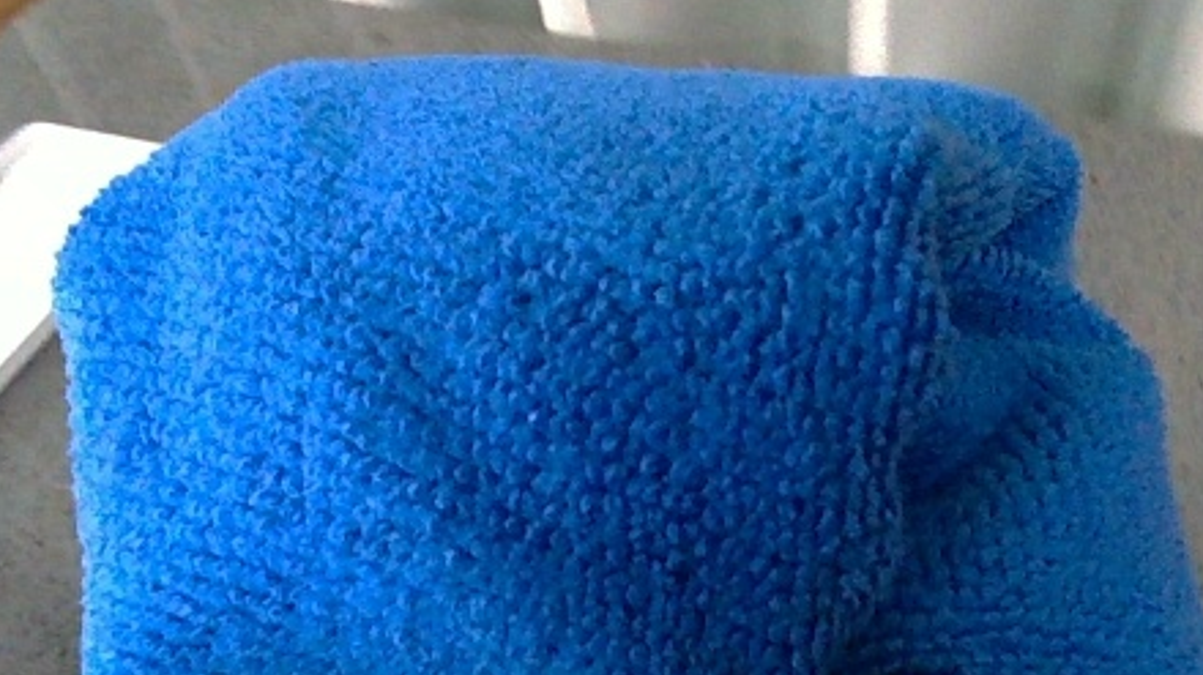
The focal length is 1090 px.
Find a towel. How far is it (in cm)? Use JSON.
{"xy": [539, 408], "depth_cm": 7.5}
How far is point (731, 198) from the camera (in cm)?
7.7
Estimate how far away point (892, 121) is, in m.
0.081
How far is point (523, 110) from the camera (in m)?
0.091
